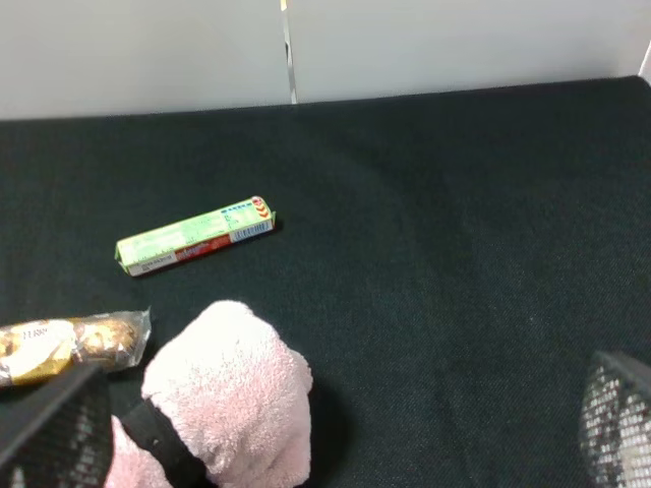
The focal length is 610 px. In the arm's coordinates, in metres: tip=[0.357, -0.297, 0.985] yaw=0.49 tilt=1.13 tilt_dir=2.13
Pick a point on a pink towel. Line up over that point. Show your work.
Pink towel: pixel (229, 402)
Spot straight below the gripper: below the image
Gap right in the image ≈ -0.087 m
Gap up in the image ≈ 0.112 m
Image right, in the arm's axes = (cos(yaw), sin(yaw)) = (cos(0.49), sin(0.49)) = (0.882, 0.471)
Image up, in the arm's axes = (-sin(yaw), cos(yaw)) = (-0.471, 0.882)
Move = gap right · image right + gap up · image up = -0.087 · (0.882, 0.471) + 0.112 · (-0.471, 0.882) = (-0.129, 0.058) m
Target = tip + move = (0.357, -0.297) + (-0.129, 0.058) = (0.228, -0.239) m
Length of the move = √((-0.129)² + 0.058²) = 0.141 m
Lined up before moving (within 0.02 m)? 0.141 ≥ 0.02, so no
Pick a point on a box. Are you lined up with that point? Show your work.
Box: pixel (193, 237)
Spot straight below the gripper: below the image
Gap right in the image ≈ -0.149 m
Gap up in the image ≈ 0.294 m
Image right, in the arm's axes = (cos(yaw), sin(yaw)) = (cos(0.49), sin(0.49)) = (0.882, 0.471)
Image up, in the arm's axes = (-sin(yaw), cos(yaw)) = (-0.471, 0.882)
Move = gap right · image right + gap up · image up = -0.149 · (0.882, 0.471) + 0.294 · (-0.471, 0.882) = (-0.270, 0.189) m
Target = tip + move = (0.357, -0.297) + (-0.270, 0.189) = (0.087, -0.108) m
Length of the move = √((-0.270)² + 0.189²) = 0.330 m
Lined up (within 0.02 m)? 0.330 ≥ 0.02, so no
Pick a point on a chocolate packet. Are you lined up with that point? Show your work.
Chocolate packet: pixel (66, 346)
Spot straight below the gripper: below the image
Gap right in the image ≈ -0.218 m
Gap up in the image ≈ 0.182 m
Image right, in the arm's axes = (cos(yaw), sin(yaw)) = (cos(0.49), sin(0.49)) = (0.882, 0.471)
Image up, in the arm's axes = (-sin(yaw), cos(yaw)) = (-0.471, 0.882)
Move = gap right · image right + gap up · image up = -0.218 · (0.882, 0.471) + 0.182 · (-0.471, 0.882) = (-0.278, 0.058) m
Target = tip + move = (0.357, -0.297) + (-0.278, 0.058) = (0.079, -0.239) m
Length of the move = √((-0.278)² + 0.058²) = 0.284 m
Lined up (within 0.02 m)? 0.284 ≥ 0.02, so no
